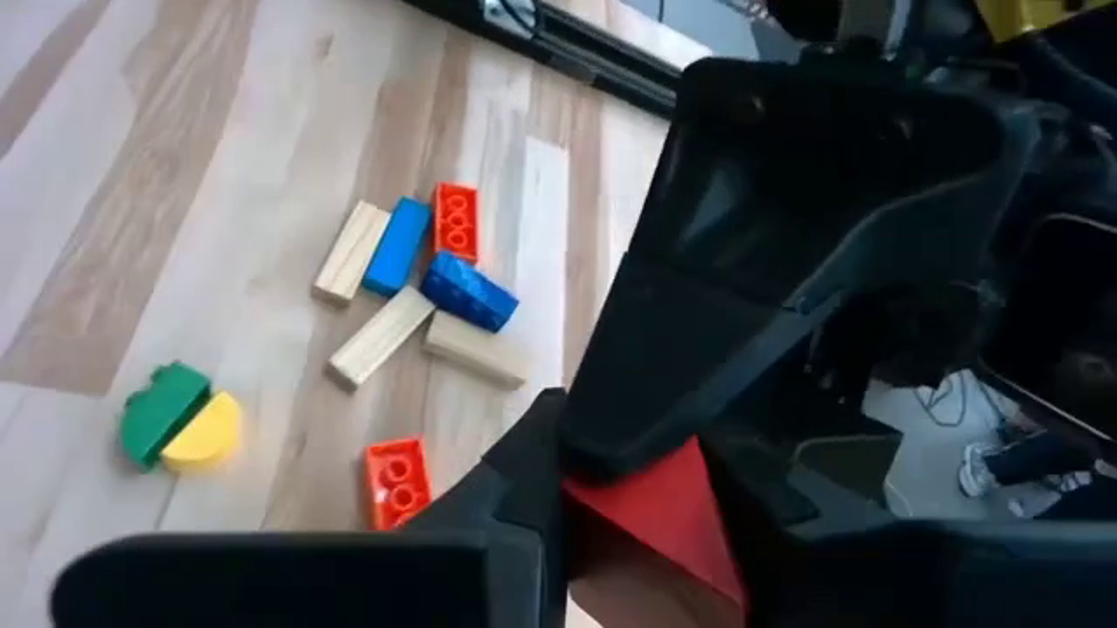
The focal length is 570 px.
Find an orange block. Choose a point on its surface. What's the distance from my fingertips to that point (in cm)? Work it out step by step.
Where the fingertips would meet: at (625, 415), depth ~ 10.9 cm
Orange block: at (397, 478), depth ~ 32.2 cm
Forward = object depth - fingertip depth = 32.2 - 10.9 = 21.3 cm
Right of the fingertips ~ -10.9 cm
Down from the fingertips ~ 7.3 cm
Distance = sqrt(forward**2 + right**2 + down**2) = sqrt(21.3**2 + (-10.9)**2 + 7.3**2) = 25.0 cm
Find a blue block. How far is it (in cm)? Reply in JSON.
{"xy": [402, 241], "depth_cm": 39.7}
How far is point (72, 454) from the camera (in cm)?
27.5
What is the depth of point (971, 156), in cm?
8.6
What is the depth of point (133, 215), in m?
0.34
